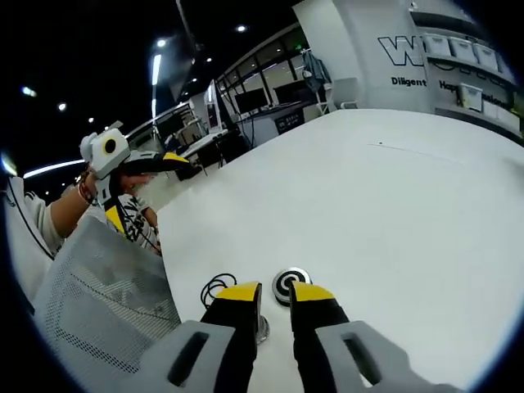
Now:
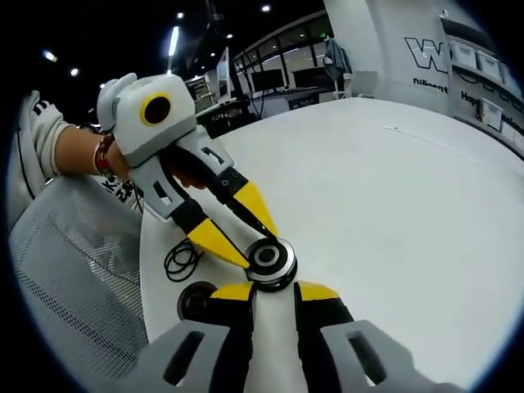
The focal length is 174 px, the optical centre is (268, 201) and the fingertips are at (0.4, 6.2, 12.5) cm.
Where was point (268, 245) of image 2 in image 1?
[289, 274]
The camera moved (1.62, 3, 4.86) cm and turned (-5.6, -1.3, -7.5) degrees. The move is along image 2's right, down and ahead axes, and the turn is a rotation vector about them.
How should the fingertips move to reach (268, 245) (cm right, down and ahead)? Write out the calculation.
In image 1: (289, 274)
Lens distortion: small
Without the rotation = (289, 274) rotated by (5.6, 1.3, 7.5) degrees = (284, 257)
Parallax in x = 284 - 268 = 16 px
Pixels from centre = 284 - 268 = 16 px
Depth = (focal length * move right - pixels from centre * move ahead) / parallax = (174 * 1.62 - 16 * 4.86) / 16 = (281.88 - 77.76) / 16 = 204.12 / 16 = 12.8 cm
Right of the camera = (x - centre x) * depth / focal length = (268 - 268) * 12.8 / 174 = 0.0 cm
Down from the camera = (y - centre y) * depth / focal length = (245 - 201) * 12.8 / 174 = 3.2 cm
Offset = (right, down, depth) - fingertips = (0.0, 3.2, 12.8) - (0.4, 6.2, 12.5) = (-0.4, -3.0, 0.3) cm
Between the fingers? no
